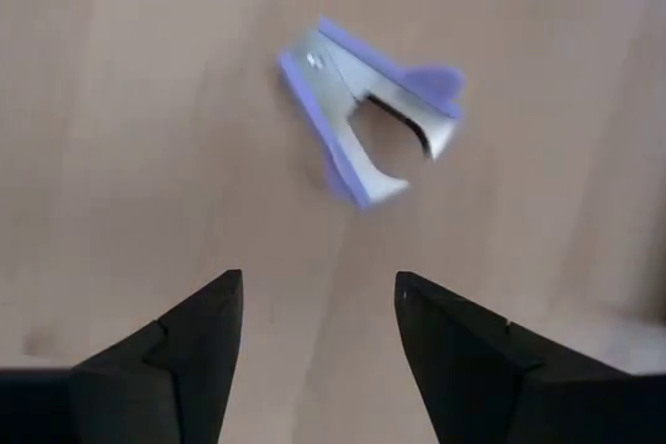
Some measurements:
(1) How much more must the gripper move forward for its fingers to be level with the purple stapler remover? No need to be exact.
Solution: 3 centimetres along the approach axis.
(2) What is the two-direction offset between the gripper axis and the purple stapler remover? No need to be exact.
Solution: 0 centimetres right and 5 centimetres up.
